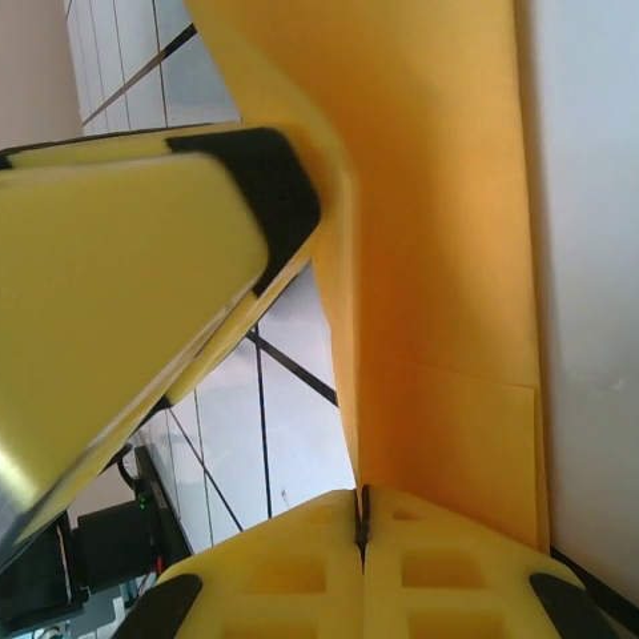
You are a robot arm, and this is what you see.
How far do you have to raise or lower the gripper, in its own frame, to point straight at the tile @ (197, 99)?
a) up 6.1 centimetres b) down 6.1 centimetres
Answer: a
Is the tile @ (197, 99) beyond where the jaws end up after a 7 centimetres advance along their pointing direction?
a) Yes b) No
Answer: a
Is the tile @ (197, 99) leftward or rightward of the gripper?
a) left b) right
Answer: a
